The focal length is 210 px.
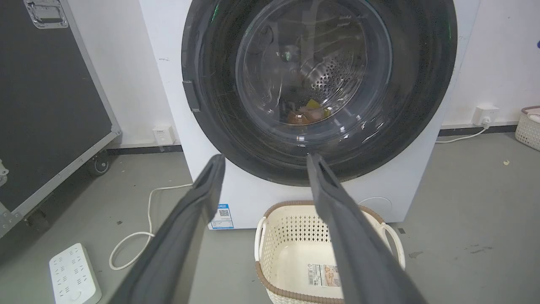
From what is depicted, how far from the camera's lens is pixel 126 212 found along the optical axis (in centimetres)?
81.2

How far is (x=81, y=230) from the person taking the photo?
0.745 metres

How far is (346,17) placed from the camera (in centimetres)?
37.2

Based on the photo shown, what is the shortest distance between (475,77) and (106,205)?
1.770m

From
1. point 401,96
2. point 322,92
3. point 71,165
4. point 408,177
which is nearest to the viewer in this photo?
point 401,96

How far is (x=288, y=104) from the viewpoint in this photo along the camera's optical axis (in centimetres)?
48.0

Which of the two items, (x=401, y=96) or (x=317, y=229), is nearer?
(x=401, y=96)

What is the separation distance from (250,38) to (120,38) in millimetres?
838

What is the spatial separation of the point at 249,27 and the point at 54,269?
886 millimetres

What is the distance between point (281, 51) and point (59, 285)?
862 millimetres

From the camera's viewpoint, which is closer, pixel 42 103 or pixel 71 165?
pixel 42 103

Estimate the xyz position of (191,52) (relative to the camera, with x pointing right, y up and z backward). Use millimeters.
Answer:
(-140, 171, -369)

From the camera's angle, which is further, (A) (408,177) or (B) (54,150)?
(B) (54,150)

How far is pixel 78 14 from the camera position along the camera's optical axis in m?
0.835

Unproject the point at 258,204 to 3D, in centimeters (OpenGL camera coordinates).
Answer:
(-2.9, -16.9, -60.1)

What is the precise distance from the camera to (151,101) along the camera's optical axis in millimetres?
1037

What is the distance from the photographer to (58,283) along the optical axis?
1.798ft

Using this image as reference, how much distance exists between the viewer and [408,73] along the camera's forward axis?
14.97 inches

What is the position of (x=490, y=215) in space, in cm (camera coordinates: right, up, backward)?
(74.2, -23.0, -64.6)

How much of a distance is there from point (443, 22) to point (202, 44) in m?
0.408

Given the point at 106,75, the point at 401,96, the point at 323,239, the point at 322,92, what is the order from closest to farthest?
the point at 401,96
the point at 322,92
the point at 323,239
the point at 106,75

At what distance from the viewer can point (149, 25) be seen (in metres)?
0.369

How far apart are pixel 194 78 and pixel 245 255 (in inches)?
20.05
